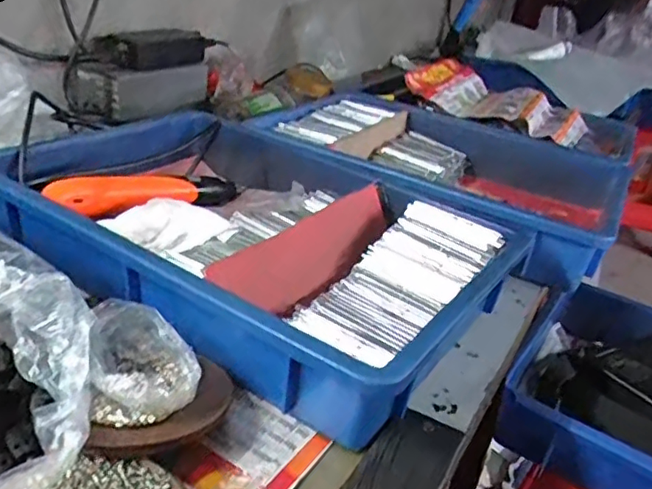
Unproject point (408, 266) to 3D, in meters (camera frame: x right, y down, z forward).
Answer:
(0.071, 0.019, 0.507)

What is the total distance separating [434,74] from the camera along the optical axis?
100.0 cm

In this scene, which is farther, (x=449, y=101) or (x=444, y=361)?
(x=449, y=101)

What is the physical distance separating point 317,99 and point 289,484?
2.186 feet

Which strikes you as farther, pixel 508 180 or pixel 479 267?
pixel 508 180

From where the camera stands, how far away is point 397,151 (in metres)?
0.822

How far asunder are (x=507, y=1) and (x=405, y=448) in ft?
8.859

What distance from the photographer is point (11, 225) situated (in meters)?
0.506

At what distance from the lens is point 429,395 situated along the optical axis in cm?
44.2

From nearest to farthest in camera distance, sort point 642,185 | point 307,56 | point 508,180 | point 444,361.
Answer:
point 444,361, point 508,180, point 307,56, point 642,185

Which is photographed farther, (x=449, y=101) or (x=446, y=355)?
(x=449, y=101)

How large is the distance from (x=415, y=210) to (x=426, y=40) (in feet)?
4.989

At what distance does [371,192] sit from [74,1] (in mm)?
433

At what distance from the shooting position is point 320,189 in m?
0.652

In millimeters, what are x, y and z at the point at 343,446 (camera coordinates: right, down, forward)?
(11, 130, 378)

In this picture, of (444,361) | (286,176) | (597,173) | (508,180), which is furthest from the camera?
(508,180)

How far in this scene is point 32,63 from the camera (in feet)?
2.194

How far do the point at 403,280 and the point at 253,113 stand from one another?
1.356 ft

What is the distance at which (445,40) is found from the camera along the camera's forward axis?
2.058 metres

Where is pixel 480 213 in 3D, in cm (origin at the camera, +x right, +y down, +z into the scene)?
(15.2, -3.0, 57.6)

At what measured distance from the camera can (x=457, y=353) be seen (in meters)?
0.488

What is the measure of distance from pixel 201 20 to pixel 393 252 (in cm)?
64.3

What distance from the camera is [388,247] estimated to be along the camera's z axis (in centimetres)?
52.2
